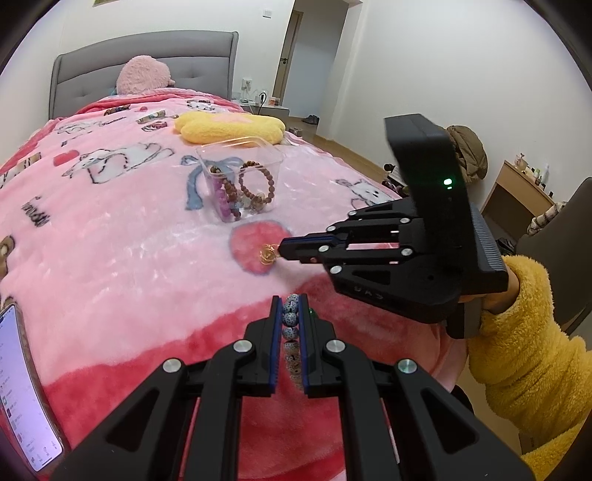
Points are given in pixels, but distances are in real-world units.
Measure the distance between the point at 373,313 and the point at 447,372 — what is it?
0.114m

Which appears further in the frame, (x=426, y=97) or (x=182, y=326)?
(x=426, y=97)

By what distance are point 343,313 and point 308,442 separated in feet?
0.366

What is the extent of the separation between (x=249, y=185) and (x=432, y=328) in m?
0.257

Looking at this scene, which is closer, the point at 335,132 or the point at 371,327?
the point at 371,327

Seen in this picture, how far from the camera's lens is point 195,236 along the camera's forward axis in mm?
228

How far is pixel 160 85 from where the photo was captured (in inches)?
41.66

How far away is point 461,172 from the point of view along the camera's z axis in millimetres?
75

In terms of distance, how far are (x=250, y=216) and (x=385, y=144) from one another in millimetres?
2239

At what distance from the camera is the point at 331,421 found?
118 millimetres

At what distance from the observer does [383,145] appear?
6.688 ft

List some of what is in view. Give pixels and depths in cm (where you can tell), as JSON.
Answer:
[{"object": "small gold ring", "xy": [267, 255]}, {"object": "clear plastic box", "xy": [241, 177]}, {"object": "yellow plush pillow", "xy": [229, 125], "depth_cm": 47.9}, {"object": "bed", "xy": [111, 229], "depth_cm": 20.1}]

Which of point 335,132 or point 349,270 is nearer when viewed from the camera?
point 349,270

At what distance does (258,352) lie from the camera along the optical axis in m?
0.080

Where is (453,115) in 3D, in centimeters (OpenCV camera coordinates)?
(132.8, -109.9, 128.4)

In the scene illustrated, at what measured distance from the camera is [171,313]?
6.12 inches

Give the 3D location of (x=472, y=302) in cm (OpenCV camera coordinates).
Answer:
(16.1, 4.8, 15.3)

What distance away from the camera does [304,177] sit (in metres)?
0.396
